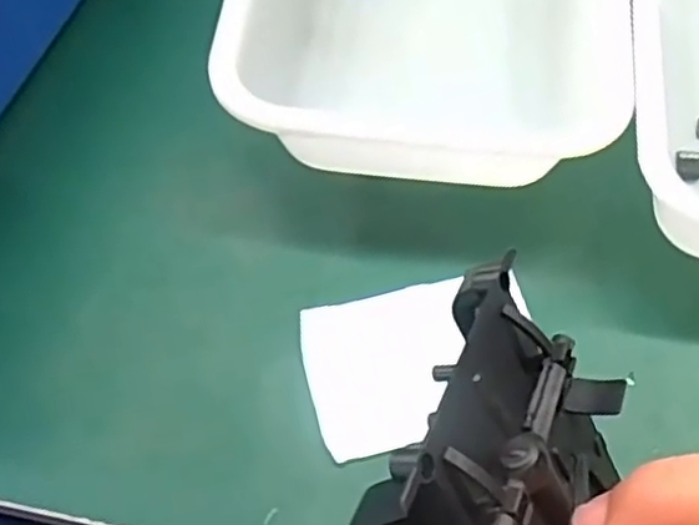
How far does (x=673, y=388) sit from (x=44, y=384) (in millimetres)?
275

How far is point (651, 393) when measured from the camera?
329 millimetres

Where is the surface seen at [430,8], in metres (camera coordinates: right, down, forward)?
(0.046, -0.144, 0.452)

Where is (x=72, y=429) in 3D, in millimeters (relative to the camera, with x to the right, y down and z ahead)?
(-118, 72, 351)

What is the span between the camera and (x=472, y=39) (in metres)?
0.434

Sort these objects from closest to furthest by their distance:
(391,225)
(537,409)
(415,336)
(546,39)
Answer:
(537,409) → (415,336) → (391,225) → (546,39)

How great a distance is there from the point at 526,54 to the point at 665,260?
135mm

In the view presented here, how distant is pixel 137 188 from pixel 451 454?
0.939 ft

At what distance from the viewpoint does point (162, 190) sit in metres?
0.399

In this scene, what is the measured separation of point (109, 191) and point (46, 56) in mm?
86

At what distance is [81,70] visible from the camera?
1.400ft

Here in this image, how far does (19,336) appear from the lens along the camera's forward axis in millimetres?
370

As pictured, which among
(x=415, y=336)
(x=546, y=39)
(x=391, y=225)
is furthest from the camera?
(x=546, y=39)

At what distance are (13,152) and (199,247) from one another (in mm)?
105

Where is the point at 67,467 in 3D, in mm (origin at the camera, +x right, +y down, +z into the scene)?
(-118, 86, 343)

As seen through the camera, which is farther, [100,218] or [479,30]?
[479,30]

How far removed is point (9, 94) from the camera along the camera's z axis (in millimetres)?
406

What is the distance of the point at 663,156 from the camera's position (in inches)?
15.49

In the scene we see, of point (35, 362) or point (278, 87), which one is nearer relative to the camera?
point (35, 362)

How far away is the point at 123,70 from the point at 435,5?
0.570ft

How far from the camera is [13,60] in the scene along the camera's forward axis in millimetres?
400

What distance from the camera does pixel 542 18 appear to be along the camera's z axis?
1.413 feet
